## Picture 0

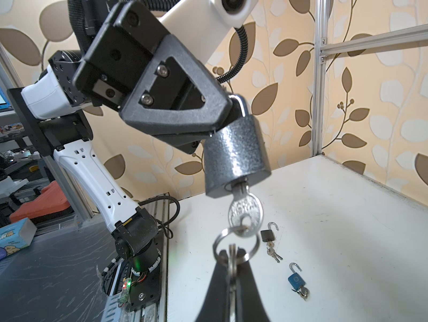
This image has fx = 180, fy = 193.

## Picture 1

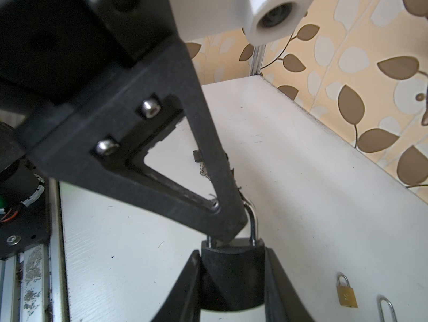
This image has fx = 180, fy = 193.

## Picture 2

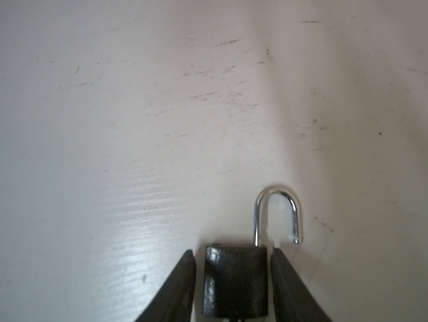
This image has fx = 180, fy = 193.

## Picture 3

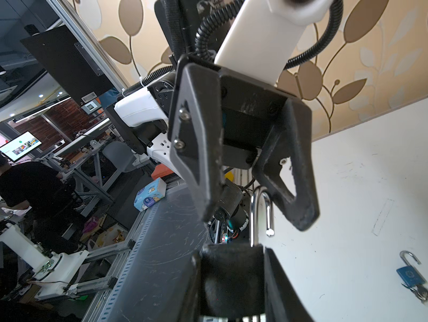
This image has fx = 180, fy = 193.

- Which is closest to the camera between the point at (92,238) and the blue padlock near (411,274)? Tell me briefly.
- The blue padlock near (411,274) sits closer.
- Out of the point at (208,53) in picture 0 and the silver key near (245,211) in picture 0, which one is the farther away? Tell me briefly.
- I think the point at (208,53) in picture 0.
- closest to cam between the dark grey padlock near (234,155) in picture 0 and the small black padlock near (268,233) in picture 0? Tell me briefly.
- The dark grey padlock, by the look of it.
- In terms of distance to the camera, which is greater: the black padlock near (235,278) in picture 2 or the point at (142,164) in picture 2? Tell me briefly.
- I think the point at (142,164) in picture 2.
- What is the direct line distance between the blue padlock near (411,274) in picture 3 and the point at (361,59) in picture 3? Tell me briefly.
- Somewhere around 0.551 metres.
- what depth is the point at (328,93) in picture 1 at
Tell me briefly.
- 0.561 metres from the camera.
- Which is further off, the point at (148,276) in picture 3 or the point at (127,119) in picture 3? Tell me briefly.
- The point at (148,276) in picture 3 is further away.
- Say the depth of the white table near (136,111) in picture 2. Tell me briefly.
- Estimated at 0.135 metres.
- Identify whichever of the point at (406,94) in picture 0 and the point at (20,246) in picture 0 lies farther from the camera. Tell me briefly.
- The point at (20,246) in picture 0, by depth.
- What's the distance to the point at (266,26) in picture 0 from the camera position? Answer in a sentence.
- The camera is 0.637 metres from the point at (266,26) in picture 0.
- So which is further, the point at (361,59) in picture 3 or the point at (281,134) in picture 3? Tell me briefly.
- The point at (361,59) in picture 3 sits farther back.
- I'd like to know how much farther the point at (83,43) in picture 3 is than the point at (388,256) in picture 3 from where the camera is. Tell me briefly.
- About 0.314 metres.
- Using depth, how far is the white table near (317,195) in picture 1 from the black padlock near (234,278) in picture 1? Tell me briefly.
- It comes to 0.389 metres.
